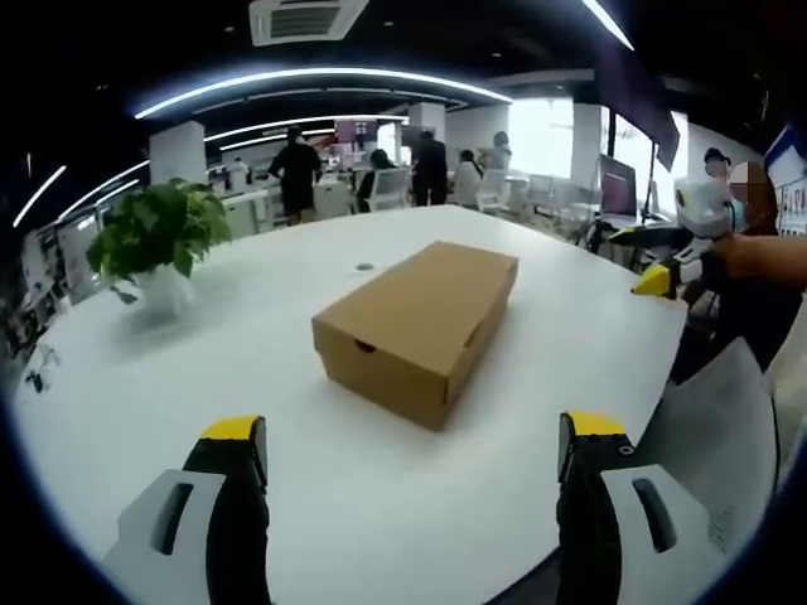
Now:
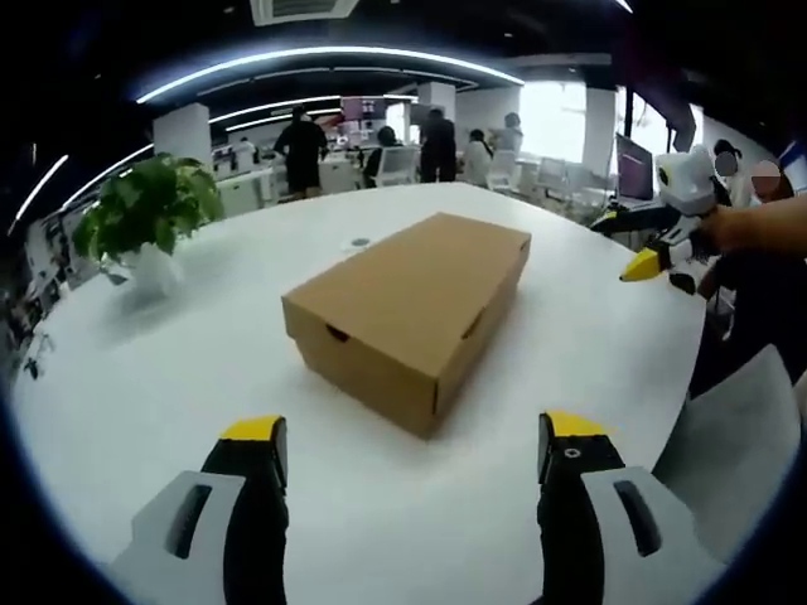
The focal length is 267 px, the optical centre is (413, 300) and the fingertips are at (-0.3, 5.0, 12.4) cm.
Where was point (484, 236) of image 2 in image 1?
[479, 262]
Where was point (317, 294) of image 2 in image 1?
[343, 315]
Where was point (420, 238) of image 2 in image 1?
[424, 266]
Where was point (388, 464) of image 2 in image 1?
[402, 456]
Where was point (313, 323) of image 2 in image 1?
[342, 339]
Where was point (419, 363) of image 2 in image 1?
[432, 365]
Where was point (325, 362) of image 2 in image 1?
[345, 371]
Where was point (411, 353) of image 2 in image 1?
[425, 357]
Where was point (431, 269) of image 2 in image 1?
[436, 293]
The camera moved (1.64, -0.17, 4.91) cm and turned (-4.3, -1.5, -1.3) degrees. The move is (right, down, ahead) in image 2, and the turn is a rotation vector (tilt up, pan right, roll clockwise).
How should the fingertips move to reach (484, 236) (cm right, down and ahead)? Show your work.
In image 1: (479, 262)
Lens distortion: small
Corrected for the turn = (479, 262) rotated by (4.3, 1.5, 1.3) degrees = (489, 243)
Shift in y = 243 - 236 = 7 px, too small to triangulate
Depth ≈ 33.3 cm
Right of the camera ≈ 9.3 cm
Down from the camera ≈ -8.4 cm
Offset = (right, down, depth) - fingertips = (9.3, -8.4, 33.3) - (-0.3, 5.0, 12.4) = (9.6, -13.4, 20.9) cm
Between the fingers? no
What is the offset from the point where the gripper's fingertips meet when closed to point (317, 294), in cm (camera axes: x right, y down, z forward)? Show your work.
In image 1: (343, 315)
Lens distortion: too large to triangulate
Depth ≈ 21.7 cm
Right of the camera ≈ -8.2 cm
Down from the camera ≈ -0.5 cm
Offset = (right, down, depth) - fingertips = (-8.2, -0.5, 21.7) - (-0.3, 5.0, 12.4) = (-7.9, -5.5, 9.3) cm
Between the fingers? no
